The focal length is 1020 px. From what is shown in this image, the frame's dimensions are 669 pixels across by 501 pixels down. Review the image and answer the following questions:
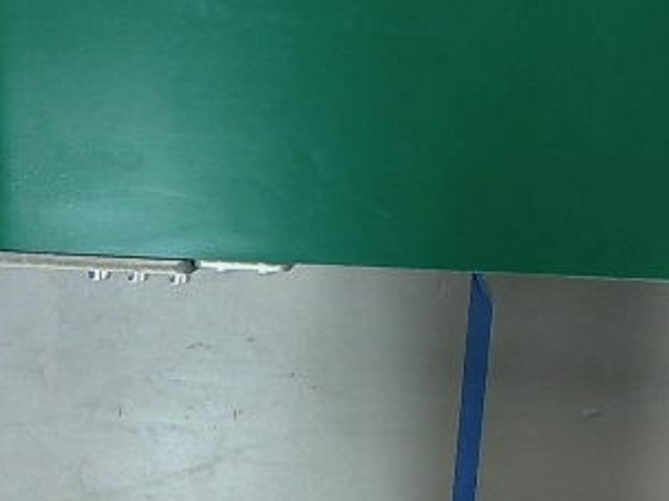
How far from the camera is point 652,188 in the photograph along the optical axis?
0.352 m

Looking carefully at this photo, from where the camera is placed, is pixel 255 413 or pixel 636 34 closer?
pixel 636 34

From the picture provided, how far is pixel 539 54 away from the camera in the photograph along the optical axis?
34.9 centimetres

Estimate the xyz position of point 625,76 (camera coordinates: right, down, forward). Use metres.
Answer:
(0.100, -0.060, 0.348)

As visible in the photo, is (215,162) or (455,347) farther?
(455,347)

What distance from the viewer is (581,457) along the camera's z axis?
17.13 inches

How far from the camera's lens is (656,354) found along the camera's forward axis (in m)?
0.428

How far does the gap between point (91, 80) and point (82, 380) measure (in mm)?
145

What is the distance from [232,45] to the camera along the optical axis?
0.354 metres

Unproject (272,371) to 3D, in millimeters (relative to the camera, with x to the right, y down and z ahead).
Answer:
(-26, 52, 438)

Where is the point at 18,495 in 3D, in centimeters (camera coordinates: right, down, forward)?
(-13.7, 10.7, 45.2)

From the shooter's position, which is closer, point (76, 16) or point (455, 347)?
point (76, 16)

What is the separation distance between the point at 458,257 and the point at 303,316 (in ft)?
0.322

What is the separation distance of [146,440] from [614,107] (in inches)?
9.48

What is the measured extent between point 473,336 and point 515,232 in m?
0.087

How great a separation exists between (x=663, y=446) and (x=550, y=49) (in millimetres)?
188

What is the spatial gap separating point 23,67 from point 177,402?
157 millimetres

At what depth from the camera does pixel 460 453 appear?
0.438 metres

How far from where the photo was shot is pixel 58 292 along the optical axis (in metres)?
0.439

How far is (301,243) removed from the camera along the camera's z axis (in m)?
0.360

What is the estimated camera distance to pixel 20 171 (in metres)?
0.363
